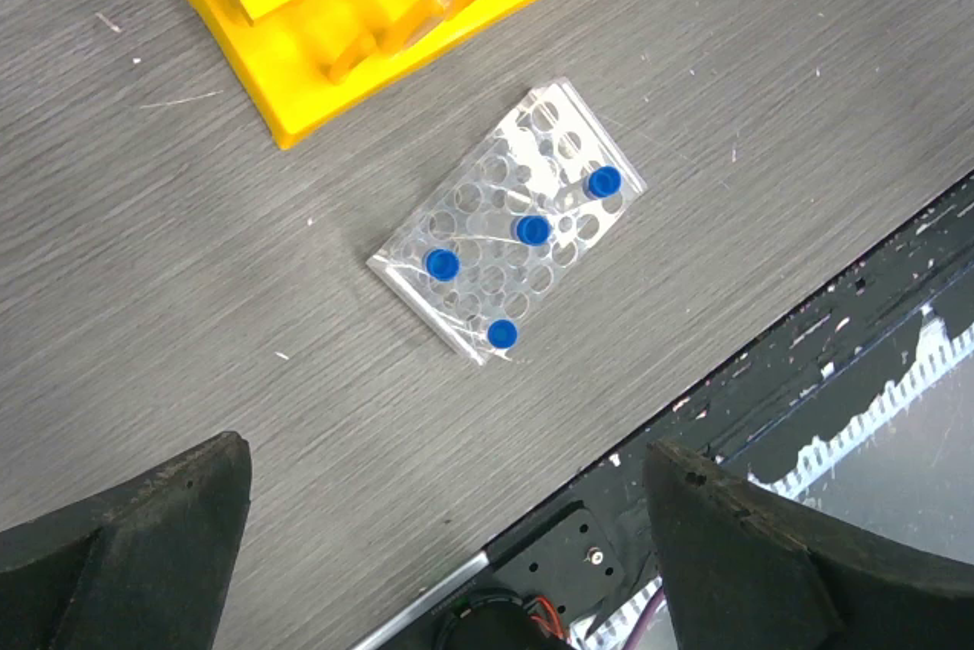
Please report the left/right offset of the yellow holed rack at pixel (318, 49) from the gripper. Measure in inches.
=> Approximately 2.4 inches to the left.
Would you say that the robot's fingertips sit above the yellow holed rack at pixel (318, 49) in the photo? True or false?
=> False.
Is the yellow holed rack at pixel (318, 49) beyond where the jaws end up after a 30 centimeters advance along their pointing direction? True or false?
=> false
